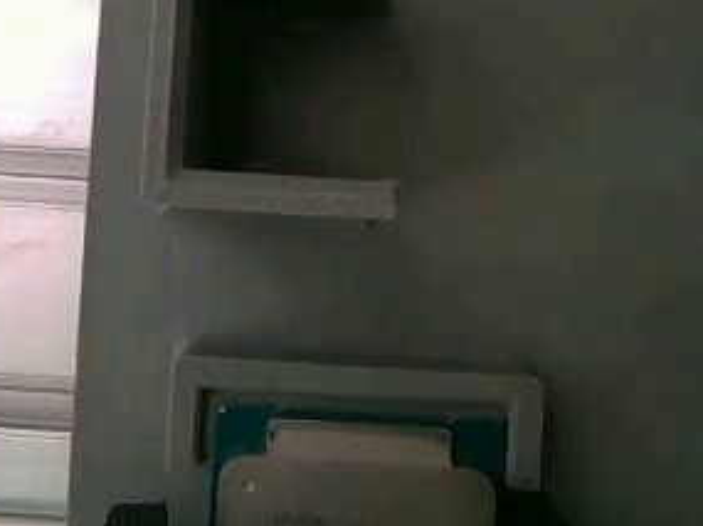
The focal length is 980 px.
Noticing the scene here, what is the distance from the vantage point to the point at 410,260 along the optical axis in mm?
166

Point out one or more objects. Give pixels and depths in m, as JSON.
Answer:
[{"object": "deeper square well", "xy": [282, 72], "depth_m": 0.162}]

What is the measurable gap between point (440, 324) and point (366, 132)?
0.03 m

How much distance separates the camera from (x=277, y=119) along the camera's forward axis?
0.533 ft

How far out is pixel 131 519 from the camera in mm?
147

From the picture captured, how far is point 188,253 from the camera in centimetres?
16.3

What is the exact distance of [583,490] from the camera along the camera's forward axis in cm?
17.2

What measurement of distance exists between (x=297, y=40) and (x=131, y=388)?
2.53 inches

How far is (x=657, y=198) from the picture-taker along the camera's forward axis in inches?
6.65

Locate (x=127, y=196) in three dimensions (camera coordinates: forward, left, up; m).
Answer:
(0.162, 0.038, 0.011)

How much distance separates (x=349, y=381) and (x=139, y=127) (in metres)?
0.05

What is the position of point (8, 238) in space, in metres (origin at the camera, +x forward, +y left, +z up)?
(0.168, 0.060, 0.004)

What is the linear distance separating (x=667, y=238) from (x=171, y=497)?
9.2 cm

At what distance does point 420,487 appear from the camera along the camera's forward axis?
15.3 cm

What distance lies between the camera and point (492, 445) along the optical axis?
15.9 cm
